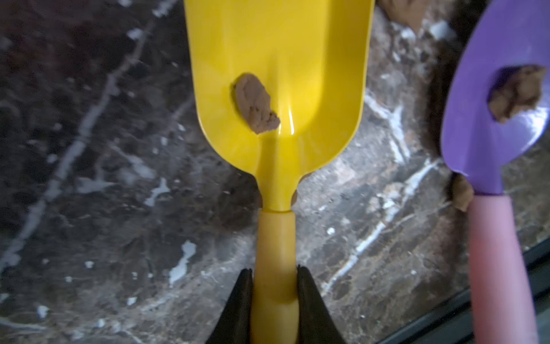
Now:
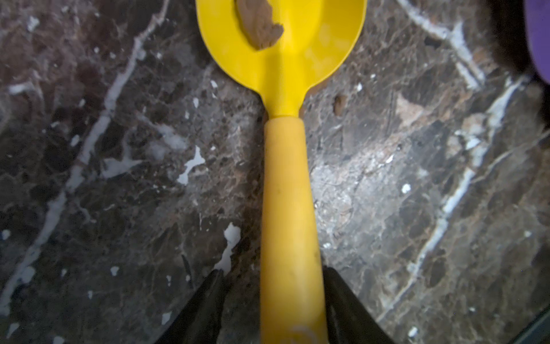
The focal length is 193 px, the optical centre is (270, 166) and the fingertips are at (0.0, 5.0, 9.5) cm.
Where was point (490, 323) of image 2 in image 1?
[373, 326]
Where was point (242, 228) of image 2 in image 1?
[197, 244]
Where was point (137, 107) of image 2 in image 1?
[109, 137]
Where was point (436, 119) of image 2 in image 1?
[364, 182]
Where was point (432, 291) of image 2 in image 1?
[337, 302]
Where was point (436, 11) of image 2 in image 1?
[383, 93]
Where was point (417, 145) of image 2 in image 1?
[346, 200]
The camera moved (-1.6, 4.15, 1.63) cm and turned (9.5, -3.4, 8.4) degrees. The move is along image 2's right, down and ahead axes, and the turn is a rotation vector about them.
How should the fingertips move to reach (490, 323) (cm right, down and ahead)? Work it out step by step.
In image 1: (373, 326)
Lens distortion: small, but non-square pixels can throw off triangulation
Estimated depth ≈ 10.3 cm
Right of the camera ≈ 11.8 cm
Down from the camera ≈ 7.8 cm
Offset = (right, down, depth) − fingertips = (11.8, 7.8, 10.3) − (0.0, 5.0, 9.5) = (11.8, 2.8, 0.8) cm
Between the fingers? no
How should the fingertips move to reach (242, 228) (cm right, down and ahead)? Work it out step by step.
In image 1: (197, 244)
Lens distortion: small
Without the rotation = (197, 244) rotated by (-9.5, 3.4, -8.4) degrees = (219, 292)
Shift in y = 292 − 228 = 64 px
Pixels from centre = 292 − 166 = 126 px
Depth = (focal length × move down − pixels from centre × move ahead) ÷ shift = (193 × 4.15 − 126 × 1.63) ÷ 64 = (800.95 − 205.38) ÷ 64 = 595.57 ÷ 64 = 9.3 cm
Right of the camera ≈ -1.3 cm
Down from the camera ≈ 2.8 cm
Offset = (right, down, depth) − fingertips = (-1.3, 2.8, 9.3) − (0.0, 5.0, 9.5) = (-1.3, -2.2, -0.2) cm
Between the fingers? no
